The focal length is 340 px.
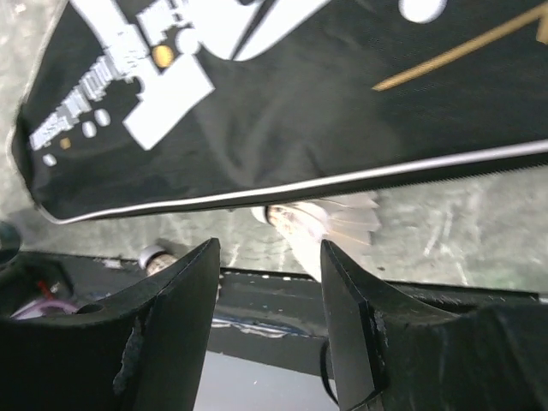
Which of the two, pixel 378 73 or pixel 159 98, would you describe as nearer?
pixel 378 73

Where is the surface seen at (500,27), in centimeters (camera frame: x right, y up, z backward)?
(8.5, 6.8, -12.9)

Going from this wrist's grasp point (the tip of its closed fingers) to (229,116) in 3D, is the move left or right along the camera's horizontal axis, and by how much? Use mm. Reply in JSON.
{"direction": "left", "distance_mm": 24}

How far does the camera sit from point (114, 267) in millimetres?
403

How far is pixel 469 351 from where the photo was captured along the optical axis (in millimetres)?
36

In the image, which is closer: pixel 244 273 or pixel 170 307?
pixel 170 307

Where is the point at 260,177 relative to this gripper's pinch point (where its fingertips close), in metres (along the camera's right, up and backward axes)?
(-0.006, 0.034, -0.050)

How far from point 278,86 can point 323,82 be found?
24 millimetres

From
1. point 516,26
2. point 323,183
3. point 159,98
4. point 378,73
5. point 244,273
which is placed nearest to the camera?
point 516,26

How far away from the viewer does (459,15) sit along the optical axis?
0.440 feet

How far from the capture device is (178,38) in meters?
0.19

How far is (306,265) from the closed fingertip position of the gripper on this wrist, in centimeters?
6.1

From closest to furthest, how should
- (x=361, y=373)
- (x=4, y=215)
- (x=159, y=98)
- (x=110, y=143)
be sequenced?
(x=361, y=373)
(x=159, y=98)
(x=110, y=143)
(x=4, y=215)

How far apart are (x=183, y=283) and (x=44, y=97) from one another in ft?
0.86

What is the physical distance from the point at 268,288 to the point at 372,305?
0.760ft

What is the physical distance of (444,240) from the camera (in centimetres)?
21.2

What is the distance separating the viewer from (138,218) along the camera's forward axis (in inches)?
13.39

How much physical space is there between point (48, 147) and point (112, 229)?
11.0cm

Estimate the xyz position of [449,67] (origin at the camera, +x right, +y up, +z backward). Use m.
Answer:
(0.071, 0.057, -0.140)

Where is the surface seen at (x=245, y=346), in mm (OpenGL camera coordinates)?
(-37, -149, -351)

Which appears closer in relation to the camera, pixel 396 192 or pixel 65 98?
pixel 396 192

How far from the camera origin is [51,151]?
11.75 inches

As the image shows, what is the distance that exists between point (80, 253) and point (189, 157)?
300 millimetres

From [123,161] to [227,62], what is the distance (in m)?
0.13

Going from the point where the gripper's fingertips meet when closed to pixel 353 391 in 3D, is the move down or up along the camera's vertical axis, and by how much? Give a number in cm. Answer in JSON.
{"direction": "down", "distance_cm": 2.7}

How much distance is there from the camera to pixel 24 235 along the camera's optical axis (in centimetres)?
47.6

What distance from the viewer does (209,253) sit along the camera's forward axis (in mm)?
128
